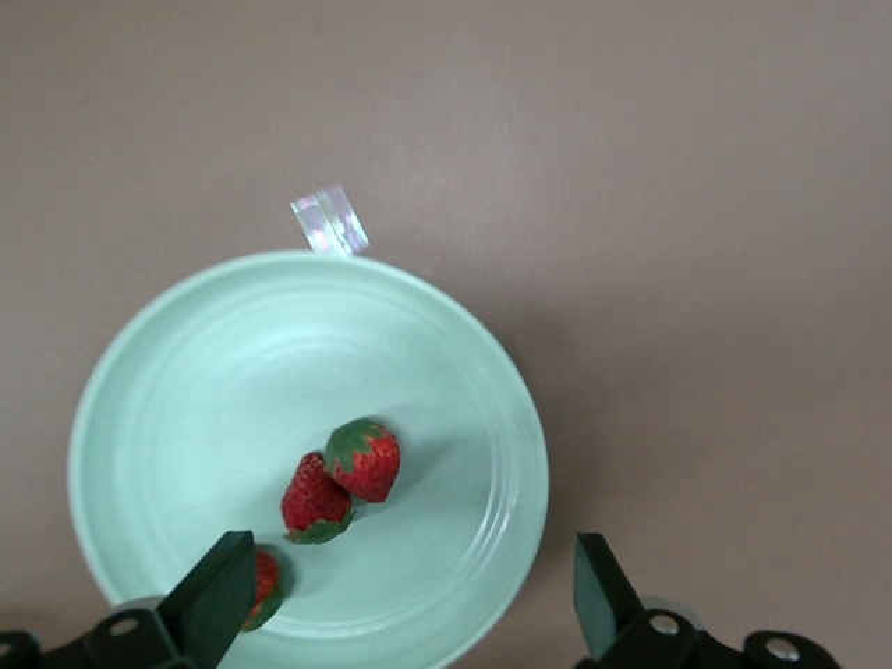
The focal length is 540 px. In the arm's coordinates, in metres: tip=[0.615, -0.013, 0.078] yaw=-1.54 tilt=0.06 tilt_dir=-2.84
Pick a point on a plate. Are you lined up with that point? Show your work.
Plate: at (230, 379)
Going straight down, the gripper lands at: (424, 451)
Offset right in the image ≈ -0.085 m
Offset up in the image ≈ 0.036 m
Image right, in the arm's axes = (cos(yaw), sin(yaw)) = (cos(-1.54), sin(-1.54)) = (0.031, -1.000)
Image up, in the arm's axes = (-sin(yaw), cos(yaw)) = (1.000, 0.031)
Move = offset right × image right + offset up × image up = -0.085 × (0.031, -1.000) + 0.036 × (1.000, 0.031) = (0.033, 0.086) m
Goal = tip + move = (0.615, -0.013) + (0.033, 0.086) = (0.648, 0.073) m
Length of the move = √(0.033² + 0.086²) = 0.092 m
Lined up (within 0.02 m)? 0.092 ≥ 0.02, so no
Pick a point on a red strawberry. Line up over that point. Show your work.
Red strawberry: at (360, 449)
Going straight down, the gripper lands at: (424, 451)
Offset right in the image ≈ -0.027 m
Offset up in the image ≈ 0.008 m
Image right, in the arm's axes = (cos(yaw), sin(yaw)) = (cos(-1.54), sin(-1.54)) = (0.031, -1.000)
Image up, in the arm's axes = (-sin(yaw), cos(yaw)) = (1.000, 0.031)
Move = offset right × image right + offset up × image up = -0.027 × (0.031, -1.000) + 0.008 × (1.000, 0.031) = (0.007, 0.027) m
Goal = tip + move = (0.615, -0.013) + (0.007, 0.027) = (0.622, 0.014) m
Length of the move = √(0.007² + 0.027²) = 0.028 m
Already lined up (within 0.02 m)? 0.028 ≥ 0.02, so no
